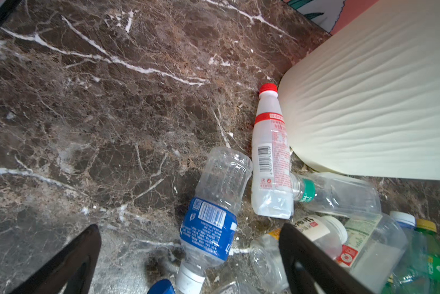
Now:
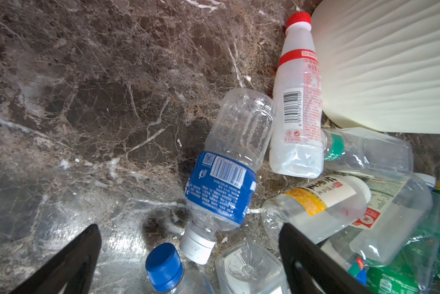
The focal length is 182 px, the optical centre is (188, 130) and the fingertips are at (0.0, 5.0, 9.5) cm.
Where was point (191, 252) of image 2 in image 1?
[184, 286]
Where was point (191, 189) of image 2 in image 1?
[184, 229]
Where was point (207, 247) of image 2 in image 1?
[197, 281]
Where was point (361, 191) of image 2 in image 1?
[335, 230]
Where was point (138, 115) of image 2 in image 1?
[143, 169]
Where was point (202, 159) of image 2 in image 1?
[192, 204]
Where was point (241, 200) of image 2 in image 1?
[223, 238]
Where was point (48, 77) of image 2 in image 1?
[78, 144]
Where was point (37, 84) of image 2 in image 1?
[70, 149]
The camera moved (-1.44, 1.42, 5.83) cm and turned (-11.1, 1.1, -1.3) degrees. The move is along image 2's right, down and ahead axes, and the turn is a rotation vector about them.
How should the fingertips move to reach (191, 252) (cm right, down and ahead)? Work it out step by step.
In image 1: (184, 286)
Lens distortion: small, but non-square pixels can throw off triangulation
Depth by eye ≈ 16.4 cm
Right of the camera ≈ 0.3 cm
Down from the camera ≈ 10.3 cm
From the fingertips = (right, down, depth) − fingertips = (0.3, 10.3, 16.4) − (0.0, 5.0, 9.5) = (0.3, 5.3, 6.9) cm
Between the fingers? no
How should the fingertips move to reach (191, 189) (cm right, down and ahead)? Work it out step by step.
In image 1: (184, 229)
Lens distortion: small
With the camera's turn undone = (184, 229) rotated by (11.1, -1.1, 1.3) degrees = (179, 187)
Shift in x = 179 − 191 = -12 px
Pixels from centre = 179 − 188 = -9 px
Depth = (focal length × move right − pixels from centre × move ahead) ÷ shift = (182 × (-1.44) − (-9) × 5.83) ÷ (-12) = (-262.08 − (-52.47)) ÷ (-12) = -209.61 ÷ (-12) = 17.5 cm
Right of the camera ≈ 0.3 cm
Down from the camera ≈ 5.3 cm
From the fingertips = (right, down, depth) − fingertips = (0.3, 5.3, 17.5) − (0.0, 5.0, 9.5) = (0.3, 0.3, 8.0) cm
Between the fingers? no
